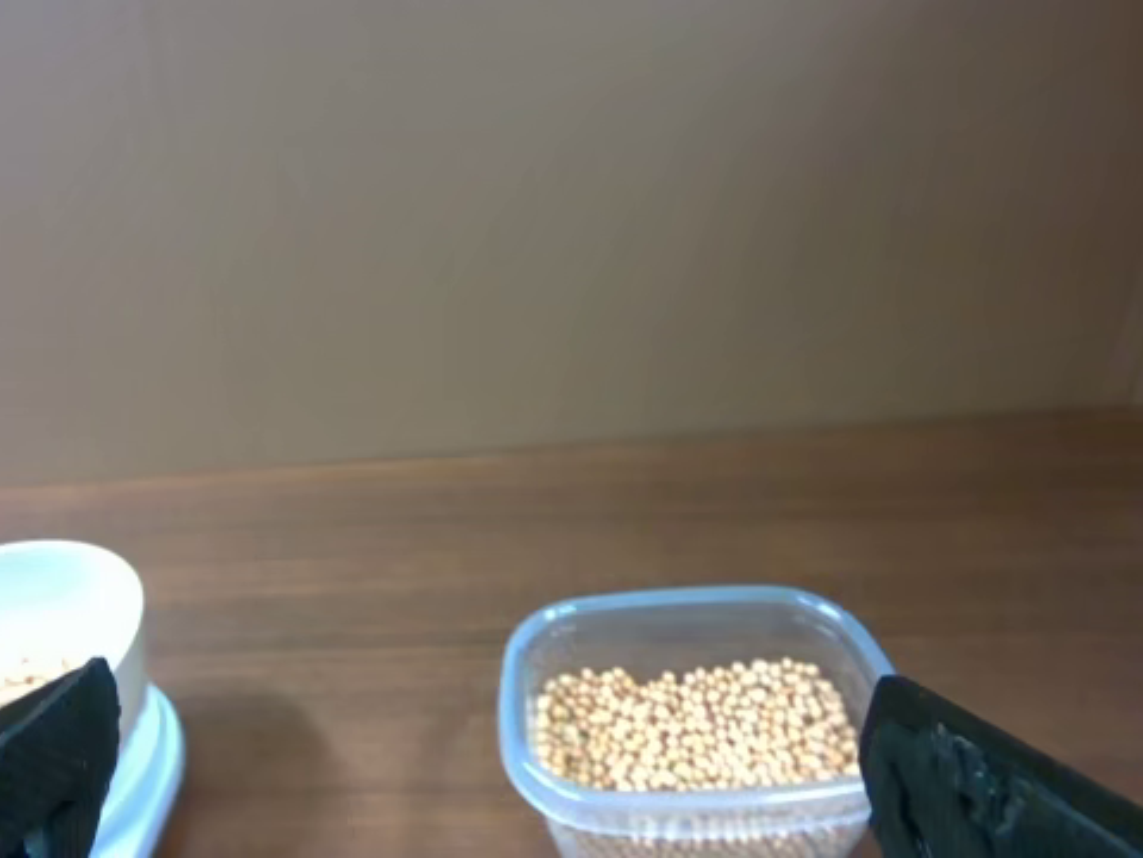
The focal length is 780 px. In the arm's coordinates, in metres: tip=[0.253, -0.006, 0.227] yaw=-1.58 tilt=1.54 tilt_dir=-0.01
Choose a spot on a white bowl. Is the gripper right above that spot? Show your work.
White bowl: pixel (41, 599)
Where the gripper would land: below the image
Offset right in the image ≈ -0.250 m
Offset up in the image ≈ 0.245 m
Image right, in the arm's axes = (cos(yaw), sin(yaw)) = (cos(-1.58), sin(-1.58)) = (-0.009, -1.000)
Image up, in the arm's axes = (-sin(yaw), cos(yaw)) = (1.000, -0.009)
Move = offset right × image right + offset up × image up = -0.250 × (-0.009, -1.000) + 0.245 × (1.000, -0.009) = (0.247, 0.248) m
New position = tip + move = (0.253, -0.006) + (0.247, 0.248) = (0.500, 0.242) m
Length of the move = √(0.247² + 0.248²) = 0.350 m
Lined up (within 0.02 m)? 0.350 ≥ 0.02, so no
